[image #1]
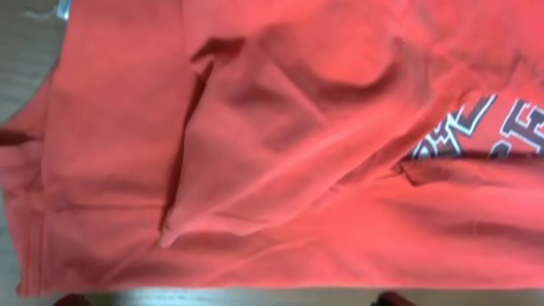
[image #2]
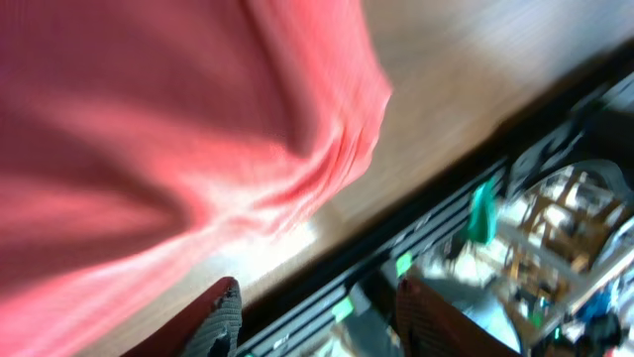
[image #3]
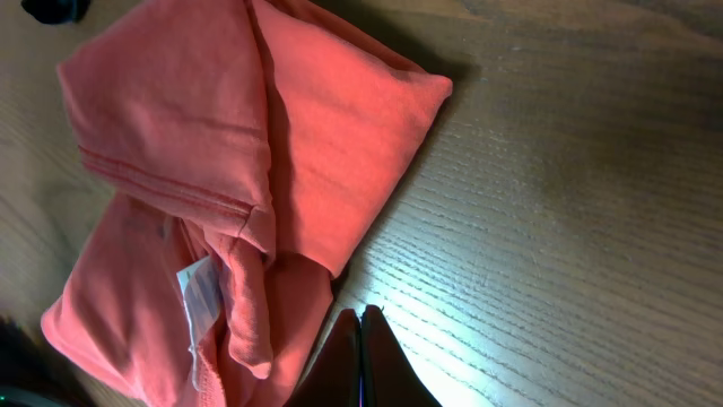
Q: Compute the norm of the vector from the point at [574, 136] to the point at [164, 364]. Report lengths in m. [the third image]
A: 0.248 metres
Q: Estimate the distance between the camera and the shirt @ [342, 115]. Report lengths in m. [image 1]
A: 0.283 metres
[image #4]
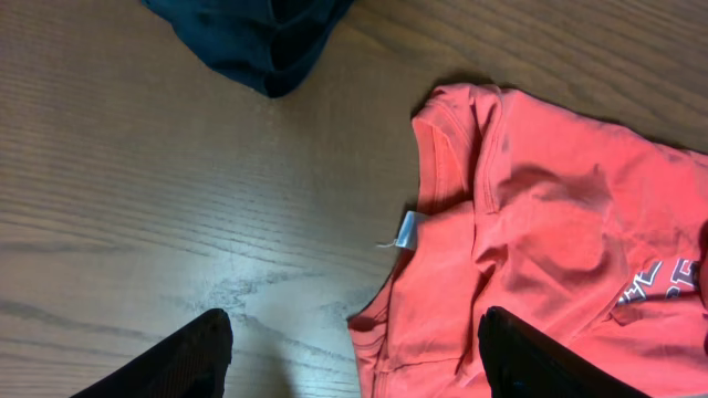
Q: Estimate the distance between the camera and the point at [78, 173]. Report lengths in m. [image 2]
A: 0.126 metres
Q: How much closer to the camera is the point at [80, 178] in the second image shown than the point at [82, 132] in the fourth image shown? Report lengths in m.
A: 0.118 metres
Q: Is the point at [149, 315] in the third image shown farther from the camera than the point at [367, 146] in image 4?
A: Nope
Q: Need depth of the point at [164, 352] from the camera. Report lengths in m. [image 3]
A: 0.215 metres
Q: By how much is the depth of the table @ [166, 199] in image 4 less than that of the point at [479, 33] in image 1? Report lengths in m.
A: 0.040 metres
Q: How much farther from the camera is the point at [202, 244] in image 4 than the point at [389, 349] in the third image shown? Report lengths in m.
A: 0.204 metres
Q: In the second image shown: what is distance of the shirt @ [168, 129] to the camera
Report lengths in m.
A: 0.136 metres
